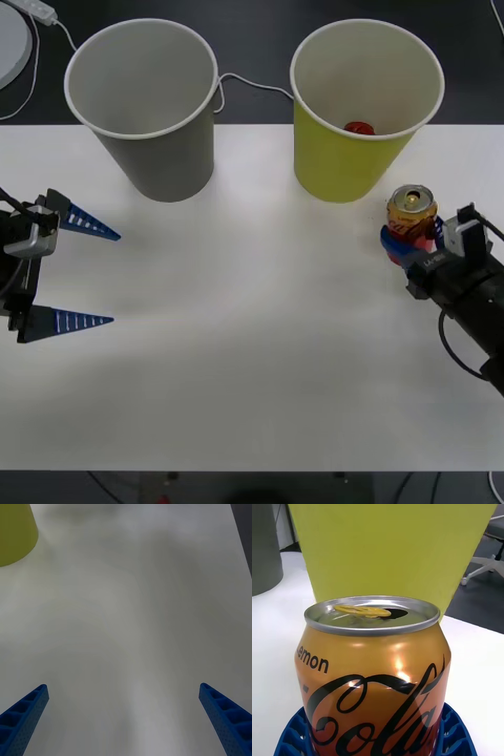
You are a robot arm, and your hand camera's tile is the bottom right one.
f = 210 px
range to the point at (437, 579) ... 0.182 m.
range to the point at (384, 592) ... 0.183 m.
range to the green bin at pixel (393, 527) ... 0.142 m.
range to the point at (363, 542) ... 0.154 m.
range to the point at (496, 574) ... 1.917 m.
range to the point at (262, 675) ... 0.247 m.
